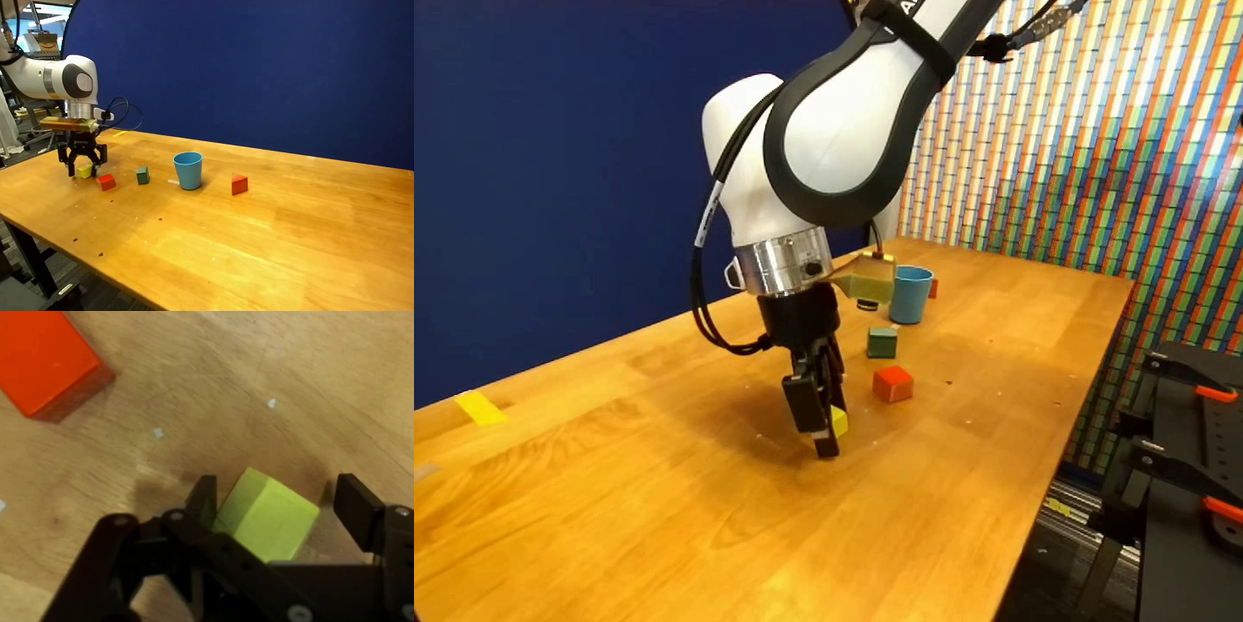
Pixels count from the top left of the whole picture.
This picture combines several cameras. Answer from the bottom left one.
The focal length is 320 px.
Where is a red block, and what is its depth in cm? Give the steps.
Pixel: (28, 356)
Edges: (1, 390), (74, 326)
Apparent size = sqrt((74 - 1)^2 + (390 - 326)^2) = 97 px
Physical size: about 4.0 cm
Depth = focal length * physical size / apparent size = 320 * 4.0 / 97 = 13.2 cm
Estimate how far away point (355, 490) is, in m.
0.141
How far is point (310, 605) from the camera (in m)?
0.070
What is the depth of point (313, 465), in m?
0.177
